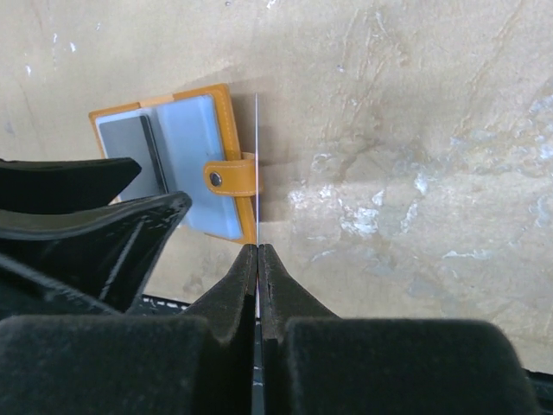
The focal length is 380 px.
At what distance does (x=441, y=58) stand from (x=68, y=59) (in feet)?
0.922

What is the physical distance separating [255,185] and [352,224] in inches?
2.54

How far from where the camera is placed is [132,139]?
28.3 centimetres

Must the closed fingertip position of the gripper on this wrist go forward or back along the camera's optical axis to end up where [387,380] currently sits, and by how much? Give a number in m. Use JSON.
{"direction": "back", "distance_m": 0.118}

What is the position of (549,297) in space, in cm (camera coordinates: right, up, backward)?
(14.1, -4.7, -19.7)

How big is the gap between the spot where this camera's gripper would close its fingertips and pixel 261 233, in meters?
0.122

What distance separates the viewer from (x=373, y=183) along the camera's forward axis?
219 mm

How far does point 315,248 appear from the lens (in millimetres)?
254

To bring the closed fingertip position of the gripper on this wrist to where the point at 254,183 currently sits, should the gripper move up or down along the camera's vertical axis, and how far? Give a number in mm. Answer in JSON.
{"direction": "up", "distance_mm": 32}

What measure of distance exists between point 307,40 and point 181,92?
0.325 ft

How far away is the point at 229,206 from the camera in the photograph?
0.240 m

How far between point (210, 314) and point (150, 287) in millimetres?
305

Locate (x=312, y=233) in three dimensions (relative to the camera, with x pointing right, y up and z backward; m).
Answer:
(0.023, -0.018, -0.250)

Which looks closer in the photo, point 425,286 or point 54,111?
point 425,286

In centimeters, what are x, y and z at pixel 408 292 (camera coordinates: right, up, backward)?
(8.1, -5.3, -23.3)

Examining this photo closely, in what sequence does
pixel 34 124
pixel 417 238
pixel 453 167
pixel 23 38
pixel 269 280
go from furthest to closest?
pixel 34 124, pixel 23 38, pixel 417 238, pixel 453 167, pixel 269 280

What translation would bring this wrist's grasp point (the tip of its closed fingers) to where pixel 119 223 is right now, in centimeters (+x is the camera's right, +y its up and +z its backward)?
(-7.5, 0.9, -4.5)

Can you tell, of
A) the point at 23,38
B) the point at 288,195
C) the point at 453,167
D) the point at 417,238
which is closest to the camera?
the point at 453,167

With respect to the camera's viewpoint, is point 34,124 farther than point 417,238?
Yes

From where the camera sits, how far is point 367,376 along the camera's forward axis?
3.2 cm

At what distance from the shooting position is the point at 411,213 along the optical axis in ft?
0.705

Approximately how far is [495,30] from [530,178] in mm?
70

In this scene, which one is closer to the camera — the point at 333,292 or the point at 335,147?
the point at 335,147

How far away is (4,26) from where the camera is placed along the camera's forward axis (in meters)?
0.325

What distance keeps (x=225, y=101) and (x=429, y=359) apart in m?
0.205

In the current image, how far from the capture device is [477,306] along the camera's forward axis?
0.708 ft

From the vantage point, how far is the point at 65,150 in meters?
0.346
